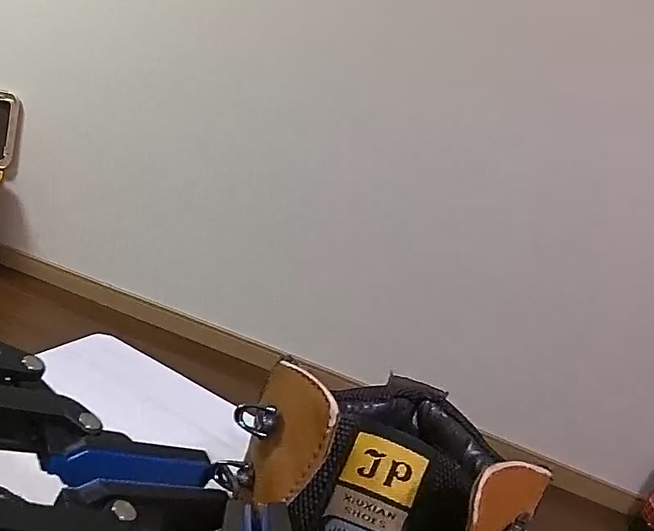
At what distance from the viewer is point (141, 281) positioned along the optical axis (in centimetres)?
198.8

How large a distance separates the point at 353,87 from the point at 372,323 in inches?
26.38

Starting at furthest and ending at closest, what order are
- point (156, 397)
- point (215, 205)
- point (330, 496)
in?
1. point (215, 205)
2. point (156, 397)
3. point (330, 496)

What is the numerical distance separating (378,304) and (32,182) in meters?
1.322

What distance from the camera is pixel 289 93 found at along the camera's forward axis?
66.39 inches

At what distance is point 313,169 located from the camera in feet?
5.631

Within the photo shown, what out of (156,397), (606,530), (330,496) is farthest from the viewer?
(606,530)

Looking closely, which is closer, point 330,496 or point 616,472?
point 330,496

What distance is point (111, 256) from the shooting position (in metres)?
2.006

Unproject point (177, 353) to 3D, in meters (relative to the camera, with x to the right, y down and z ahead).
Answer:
(-0.468, 0.270, 1.861)

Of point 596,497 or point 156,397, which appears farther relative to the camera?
point 596,497

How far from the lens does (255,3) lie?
1650mm

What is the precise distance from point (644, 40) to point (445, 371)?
3.538ft

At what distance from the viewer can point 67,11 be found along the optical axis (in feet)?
6.037

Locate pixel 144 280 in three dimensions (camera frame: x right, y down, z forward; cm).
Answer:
(-60.7, 4.2, 198.1)

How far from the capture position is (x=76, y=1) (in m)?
1.822

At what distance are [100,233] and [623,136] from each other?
1647 millimetres

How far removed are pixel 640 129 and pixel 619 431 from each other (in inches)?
32.88

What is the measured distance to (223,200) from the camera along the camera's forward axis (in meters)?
1.828

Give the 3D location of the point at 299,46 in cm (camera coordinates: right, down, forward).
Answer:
(-6.5, -62.0, 164.3)

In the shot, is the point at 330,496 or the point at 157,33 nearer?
the point at 330,496

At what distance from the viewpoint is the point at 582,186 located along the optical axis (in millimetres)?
1472

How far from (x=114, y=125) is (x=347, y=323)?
0.989 meters
